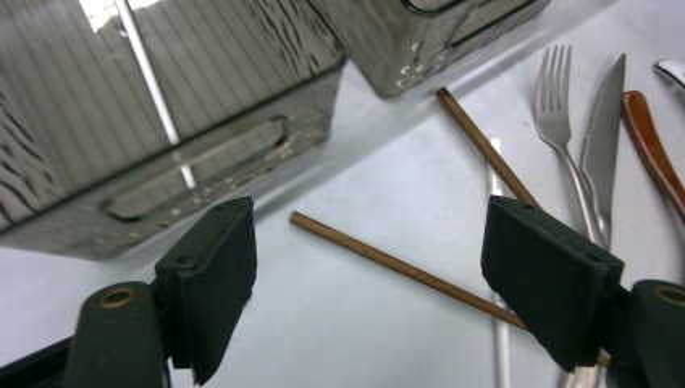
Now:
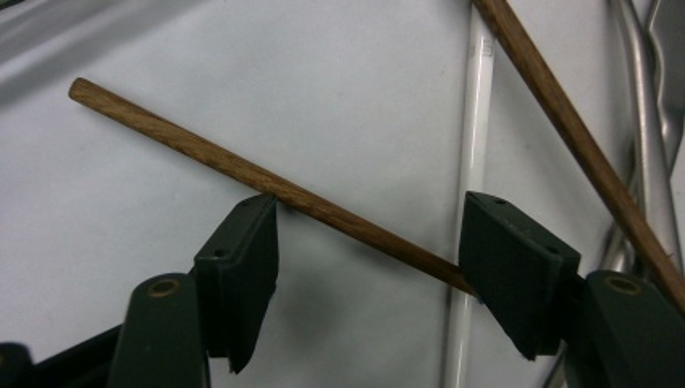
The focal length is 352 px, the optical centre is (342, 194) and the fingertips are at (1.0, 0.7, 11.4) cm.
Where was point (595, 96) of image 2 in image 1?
[560, 206]
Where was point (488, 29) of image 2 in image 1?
[497, 174]
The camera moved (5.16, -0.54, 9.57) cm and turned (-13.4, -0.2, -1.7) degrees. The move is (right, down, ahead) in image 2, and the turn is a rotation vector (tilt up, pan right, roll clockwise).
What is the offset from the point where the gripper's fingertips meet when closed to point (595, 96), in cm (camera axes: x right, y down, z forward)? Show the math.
Same point in image 1: (560, 206)
Lens distortion: small
Corrected for the turn = (560, 206) rotated by (13.4, 0.2, 1.7) degrees = (566, 129)
Disparity in y = 129 − 96 = 33 px
Pixels from centre = 129 − 194 = -65 px
Depth = (focal length × move down − pixels from centre × move ahead) ÷ disparity = (352 × (-0.54) − (-65) × 9.57) ÷ 33 = (-190.08 − (-622.05)) ÷ 33 = 431.97 ÷ 33 = 13.1 cm
Right of the camera = (x − centre x) × depth ÷ focal length = (595 − 342) × 13.1 ÷ 352 = 9.4 cm
Down from the camera = (y − centre y) × depth ÷ focal length = (96 − 194) × 13.1 ÷ 352 = -3.6 cm
Offset = (right, down, depth) − fingertips = (9.4, -3.6, 13.1) − (1.0, 0.7, 11.4) = (8.4, -4.3, 1.7) cm
Between the fingers? no
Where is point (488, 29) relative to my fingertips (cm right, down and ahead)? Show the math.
Same point in image 1: (497, 174)
Lens distortion: small
Corrected for the turn = (497, 174) rotated by (13.4, 0.2, 1.7) degrees = (507, 94)
Disparity in y = 94 − 29 = 65 px
Pixels from centre = 94 − 194 = -100 px
Depth = (focal length × move down − pixels from centre × move ahead) ÷ disparity = (352 × (-0.54) − (-100) × 9.57) ÷ 65 = (-190.08 − (-957)) ÷ 65 = 766.92 ÷ 65 = 11.8 cm
Right of the camera = (x − centre x) × depth ÷ focal length = (488 − 342) × 11.8 ÷ 352 = 4.9 cm
Down from the camera = (y − centre y) × depth ÷ focal length = (29 − 194) × 11.8 ÷ 352 = -5.5 cm
Offset = (right, down, depth) − fingertips = (4.9, -5.5, 11.8) − (1.0, 0.7, 11.4) = (3.9, -6.2, 0.4) cm
Between the fingers? no
